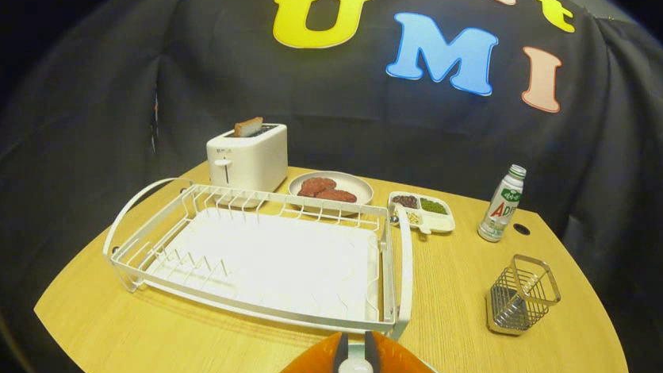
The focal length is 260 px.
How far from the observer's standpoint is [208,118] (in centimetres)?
82.0

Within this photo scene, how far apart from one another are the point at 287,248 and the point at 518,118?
881 millimetres

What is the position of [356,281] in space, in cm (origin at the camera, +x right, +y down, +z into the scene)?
(3.4, 15.2, 34.2)

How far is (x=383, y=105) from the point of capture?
2.564 feet

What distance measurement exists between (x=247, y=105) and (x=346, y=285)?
2.394 feet

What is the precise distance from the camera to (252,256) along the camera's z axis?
38.1cm

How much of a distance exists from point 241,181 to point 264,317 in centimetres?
31.6

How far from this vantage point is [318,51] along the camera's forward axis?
73.1 cm

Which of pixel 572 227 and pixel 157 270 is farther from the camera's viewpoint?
pixel 572 227

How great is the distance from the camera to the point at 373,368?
3.26 inches

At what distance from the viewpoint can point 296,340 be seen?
247 millimetres

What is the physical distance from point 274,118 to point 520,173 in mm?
716

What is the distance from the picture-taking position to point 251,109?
2.642ft

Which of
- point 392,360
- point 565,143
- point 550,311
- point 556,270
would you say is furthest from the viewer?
point 565,143

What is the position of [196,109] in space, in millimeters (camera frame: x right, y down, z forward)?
(-484, -336, 810)

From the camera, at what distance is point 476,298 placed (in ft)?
1.06

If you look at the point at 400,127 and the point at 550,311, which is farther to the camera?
the point at 400,127

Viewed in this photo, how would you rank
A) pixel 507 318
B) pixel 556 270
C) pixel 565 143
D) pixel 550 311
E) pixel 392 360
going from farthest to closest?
pixel 565 143
pixel 556 270
pixel 550 311
pixel 507 318
pixel 392 360

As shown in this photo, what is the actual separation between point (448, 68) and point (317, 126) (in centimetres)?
48.2

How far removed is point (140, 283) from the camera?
288 millimetres

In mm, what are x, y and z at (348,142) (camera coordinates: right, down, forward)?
(52, -166, 835)

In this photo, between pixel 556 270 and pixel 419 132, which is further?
pixel 419 132

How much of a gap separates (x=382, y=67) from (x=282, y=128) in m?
0.40
